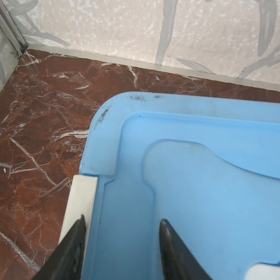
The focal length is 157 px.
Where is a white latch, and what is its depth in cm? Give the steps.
Position in the image: (80, 194)
Edge pixels: (66, 207), (92, 213)
Apparent size = √((92 - 66)² + (213 - 207)²) = 27 px
Physical size ≈ 1.6 cm
Depth = focal length × physical size / apparent size = 157 × 1.6 / 27 = 9.3 cm
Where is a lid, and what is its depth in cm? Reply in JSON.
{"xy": [214, 194], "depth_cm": 11.0}
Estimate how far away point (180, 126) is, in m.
0.13
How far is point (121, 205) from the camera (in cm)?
10.6
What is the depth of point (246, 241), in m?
0.10
